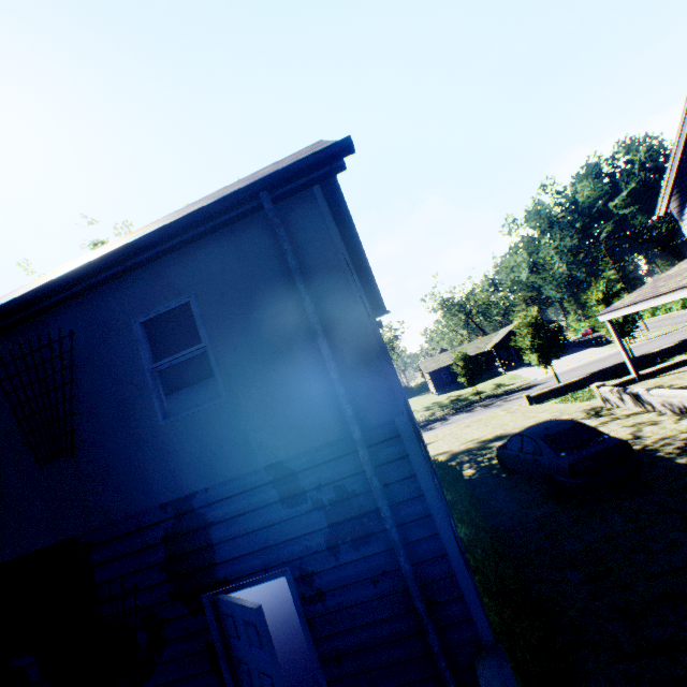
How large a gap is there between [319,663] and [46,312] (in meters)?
6.11

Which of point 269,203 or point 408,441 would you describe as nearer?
point 408,441

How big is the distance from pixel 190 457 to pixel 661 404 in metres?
15.4

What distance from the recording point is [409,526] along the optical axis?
13.2ft

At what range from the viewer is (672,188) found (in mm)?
15734

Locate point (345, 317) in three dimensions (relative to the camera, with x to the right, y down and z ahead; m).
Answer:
(0.02, -0.34, 4.43)

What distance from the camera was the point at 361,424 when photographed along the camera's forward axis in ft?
13.9

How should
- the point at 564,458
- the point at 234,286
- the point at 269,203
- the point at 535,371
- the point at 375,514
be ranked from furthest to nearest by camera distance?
the point at 535,371 > the point at 564,458 > the point at 234,286 > the point at 269,203 > the point at 375,514

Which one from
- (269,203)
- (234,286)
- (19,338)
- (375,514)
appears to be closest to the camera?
(375,514)

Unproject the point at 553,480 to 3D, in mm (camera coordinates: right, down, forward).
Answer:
(5541, 3614, 9070)

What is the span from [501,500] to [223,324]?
9.82 meters

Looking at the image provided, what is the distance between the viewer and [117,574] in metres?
4.61

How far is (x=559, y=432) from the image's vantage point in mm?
9438

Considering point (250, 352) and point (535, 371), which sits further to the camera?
point (535, 371)

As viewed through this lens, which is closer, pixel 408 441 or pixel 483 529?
pixel 408 441

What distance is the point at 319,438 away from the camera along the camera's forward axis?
14.2 feet

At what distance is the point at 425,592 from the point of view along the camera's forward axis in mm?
3936

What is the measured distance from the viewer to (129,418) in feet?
15.8

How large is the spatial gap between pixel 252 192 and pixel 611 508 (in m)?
9.86

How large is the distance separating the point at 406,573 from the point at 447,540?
1.94 ft

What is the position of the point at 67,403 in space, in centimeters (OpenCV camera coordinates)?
(-403, 87, 501)

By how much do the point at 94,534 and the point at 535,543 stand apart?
8.40m

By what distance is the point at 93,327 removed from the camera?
5062 mm
